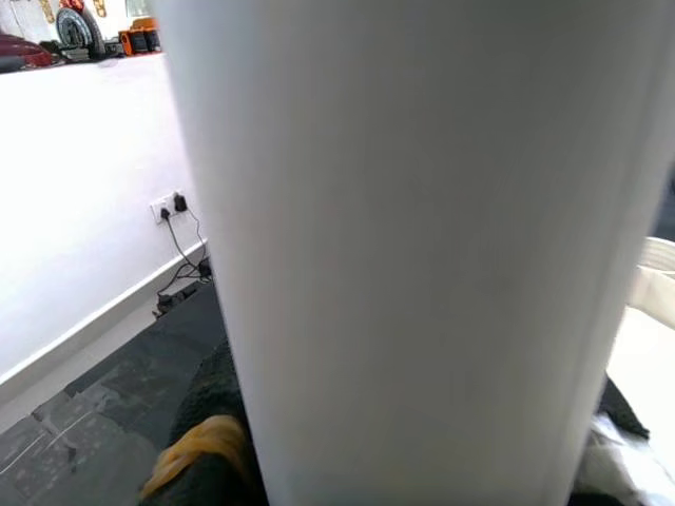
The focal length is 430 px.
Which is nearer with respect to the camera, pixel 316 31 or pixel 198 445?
pixel 316 31

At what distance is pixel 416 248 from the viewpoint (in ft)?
0.152

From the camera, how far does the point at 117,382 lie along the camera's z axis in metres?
0.288

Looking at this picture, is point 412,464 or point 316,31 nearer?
point 316,31

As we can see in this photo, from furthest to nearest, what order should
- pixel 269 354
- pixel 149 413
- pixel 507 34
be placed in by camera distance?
pixel 149 413 → pixel 269 354 → pixel 507 34

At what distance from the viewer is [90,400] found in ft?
0.911

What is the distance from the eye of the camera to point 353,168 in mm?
44

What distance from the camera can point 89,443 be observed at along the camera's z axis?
0.819 ft

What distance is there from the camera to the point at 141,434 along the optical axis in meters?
0.250

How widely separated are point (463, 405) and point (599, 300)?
2.1 centimetres

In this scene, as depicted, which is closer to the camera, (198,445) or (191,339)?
(198,445)

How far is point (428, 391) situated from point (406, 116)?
35 mm

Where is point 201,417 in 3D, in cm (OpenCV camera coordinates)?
(-2.2, 2.6, 6.5)

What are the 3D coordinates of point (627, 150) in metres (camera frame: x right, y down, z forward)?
(0.029, -0.010, 0.043)

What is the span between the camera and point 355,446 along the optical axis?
0.061 metres

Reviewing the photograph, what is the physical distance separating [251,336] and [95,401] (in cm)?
28.1

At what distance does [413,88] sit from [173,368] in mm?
300

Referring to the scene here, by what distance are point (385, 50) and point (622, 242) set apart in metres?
0.034

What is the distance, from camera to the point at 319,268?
0.050m

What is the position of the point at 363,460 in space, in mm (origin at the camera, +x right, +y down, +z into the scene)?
(3, 31, 62)

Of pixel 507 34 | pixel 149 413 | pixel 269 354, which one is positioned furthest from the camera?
pixel 149 413

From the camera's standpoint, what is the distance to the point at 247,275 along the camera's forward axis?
0.054 m

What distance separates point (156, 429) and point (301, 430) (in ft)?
0.770
